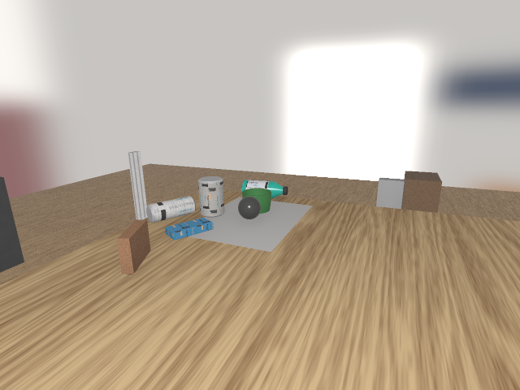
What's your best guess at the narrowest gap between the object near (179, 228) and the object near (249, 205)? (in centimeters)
8.9cm.
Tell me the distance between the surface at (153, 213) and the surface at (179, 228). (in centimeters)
12.1cm.
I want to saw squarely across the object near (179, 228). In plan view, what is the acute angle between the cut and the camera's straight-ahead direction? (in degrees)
39°.
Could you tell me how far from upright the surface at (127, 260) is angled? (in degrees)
0°.
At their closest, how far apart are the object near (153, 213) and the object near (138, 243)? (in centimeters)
16.2cm.
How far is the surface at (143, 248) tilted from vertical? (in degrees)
0°.
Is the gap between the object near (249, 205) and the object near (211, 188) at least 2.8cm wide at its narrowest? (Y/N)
Y.
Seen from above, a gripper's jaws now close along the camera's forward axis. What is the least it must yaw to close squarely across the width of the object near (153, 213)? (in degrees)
39°.
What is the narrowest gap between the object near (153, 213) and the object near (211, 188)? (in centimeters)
1.2cm.
